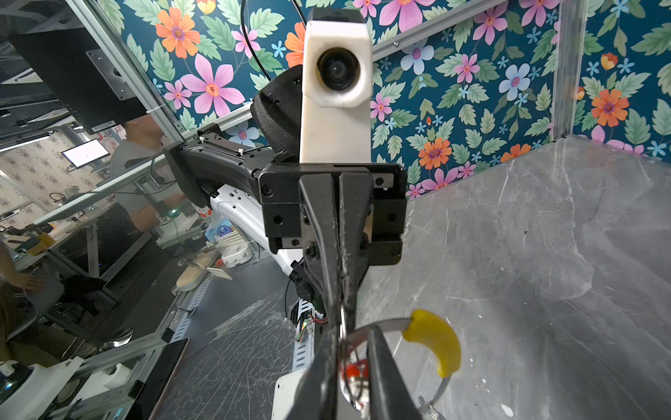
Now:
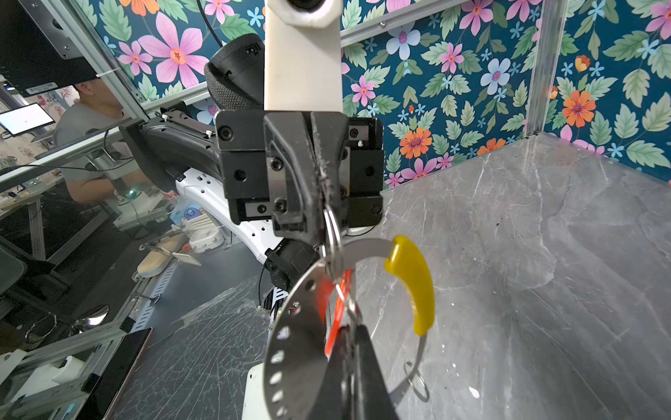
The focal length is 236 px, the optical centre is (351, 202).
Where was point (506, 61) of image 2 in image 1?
[525, 66]
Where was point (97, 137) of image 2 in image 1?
[145, 164]
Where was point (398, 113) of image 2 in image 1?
[416, 126]
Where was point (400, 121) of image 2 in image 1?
[418, 133]
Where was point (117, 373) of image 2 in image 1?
[158, 381]
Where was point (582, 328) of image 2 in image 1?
[628, 342]
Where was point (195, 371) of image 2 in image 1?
[227, 381]
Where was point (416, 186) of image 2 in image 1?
[437, 196]
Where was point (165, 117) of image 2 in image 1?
[202, 138]
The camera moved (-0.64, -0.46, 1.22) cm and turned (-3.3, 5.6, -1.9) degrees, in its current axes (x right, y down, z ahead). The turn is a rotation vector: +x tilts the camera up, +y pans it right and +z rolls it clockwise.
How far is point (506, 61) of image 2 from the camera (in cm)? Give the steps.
Match in image 1: (525, 66)
Lens distortion: small, but non-square pixels can throw off triangulation
Depth ~ 65.6 cm
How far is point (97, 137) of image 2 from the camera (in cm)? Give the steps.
Match in image 1: (145, 164)
Lens distortion: small
Without the rotation = (145, 164) rotated by (3.3, -5.6, 1.9) degrees = (99, 137)
Shift in x = 99 - 97 = 2 px, too small to triangulate
Depth ~ 60.0 cm
